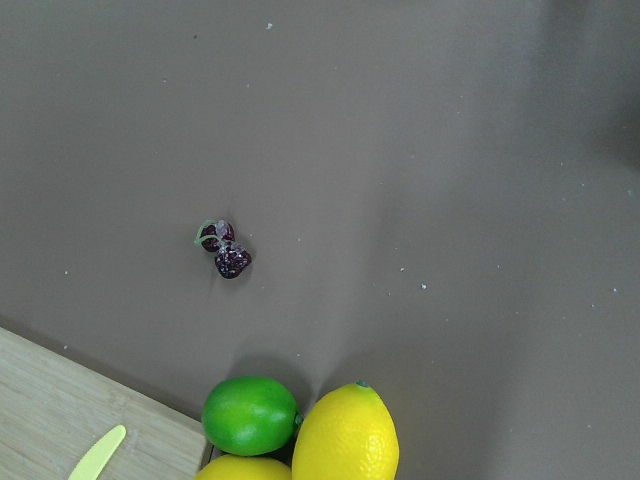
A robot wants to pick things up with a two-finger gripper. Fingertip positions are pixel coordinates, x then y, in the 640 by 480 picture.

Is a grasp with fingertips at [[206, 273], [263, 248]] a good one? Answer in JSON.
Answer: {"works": true}

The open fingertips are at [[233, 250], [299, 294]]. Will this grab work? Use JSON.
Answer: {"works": false, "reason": "finger_hits_object"}

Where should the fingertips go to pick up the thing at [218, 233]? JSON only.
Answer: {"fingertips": [[203, 216], [247, 280]]}

